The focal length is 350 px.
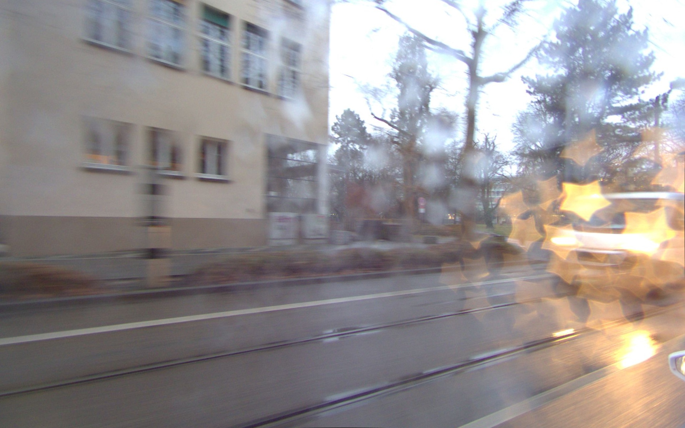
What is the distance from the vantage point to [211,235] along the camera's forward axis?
13539 mm

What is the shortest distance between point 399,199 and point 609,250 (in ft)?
85.8

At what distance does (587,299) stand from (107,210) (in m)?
13.5

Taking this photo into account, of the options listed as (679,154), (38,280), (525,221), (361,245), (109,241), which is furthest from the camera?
(679,154)

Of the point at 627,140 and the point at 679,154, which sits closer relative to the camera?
the point at 679,154

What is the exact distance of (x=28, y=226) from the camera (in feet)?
32.7

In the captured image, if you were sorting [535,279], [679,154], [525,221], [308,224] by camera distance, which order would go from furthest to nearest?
[679,154] > [525,221] > [308,224] > [535,279]

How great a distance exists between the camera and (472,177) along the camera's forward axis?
38.2 feet

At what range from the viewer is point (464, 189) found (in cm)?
1163

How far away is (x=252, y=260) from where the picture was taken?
7.81 metres

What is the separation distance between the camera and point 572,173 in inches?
1101

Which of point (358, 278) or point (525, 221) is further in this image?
point (525, 221)

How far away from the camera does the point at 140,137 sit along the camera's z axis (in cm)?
1183

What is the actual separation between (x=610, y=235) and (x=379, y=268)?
5.21 m

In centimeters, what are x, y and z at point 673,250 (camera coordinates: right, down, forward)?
(694, 69, 742)

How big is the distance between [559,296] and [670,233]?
2.51 m

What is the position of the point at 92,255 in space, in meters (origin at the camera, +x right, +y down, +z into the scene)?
(-7.87, 1.17, 10.96)

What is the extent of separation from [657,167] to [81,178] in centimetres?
3280

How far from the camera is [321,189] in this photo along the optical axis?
1720cm

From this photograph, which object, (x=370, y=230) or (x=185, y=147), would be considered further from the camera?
(x=370, y=230)

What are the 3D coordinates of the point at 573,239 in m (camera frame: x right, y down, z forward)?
(5.27, 0.50, 8.09)

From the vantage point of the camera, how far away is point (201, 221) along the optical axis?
13.3 metres

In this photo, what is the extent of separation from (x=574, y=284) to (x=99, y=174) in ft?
44.5
